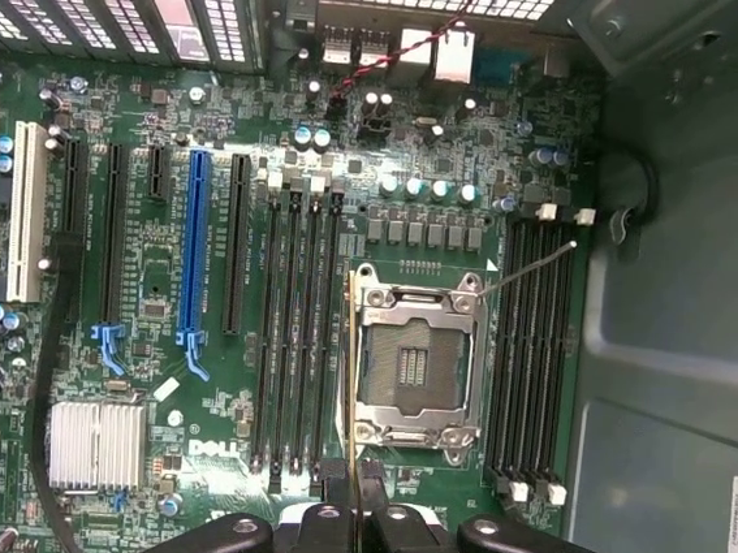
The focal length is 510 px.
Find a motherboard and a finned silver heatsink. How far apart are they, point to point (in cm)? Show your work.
Motherboard: at (154, 377), depth: about 26.4 cm
Finned silver heatsink: at (98, 444), depth: about 25.7 cm
Offset across the image: about 4.2 cm
Depth offset = 26.4 - 25.7 = 0.7 cm
Total distance = sqrt(offset across the image^2 + depth offset^2) = sqrt(4.2^2 + 0.7^2) = 4.3 cm
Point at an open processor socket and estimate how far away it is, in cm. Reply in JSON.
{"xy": [419, 358], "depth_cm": 26.8}
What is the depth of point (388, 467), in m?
0.272
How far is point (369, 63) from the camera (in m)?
0.248
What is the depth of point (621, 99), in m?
0.255
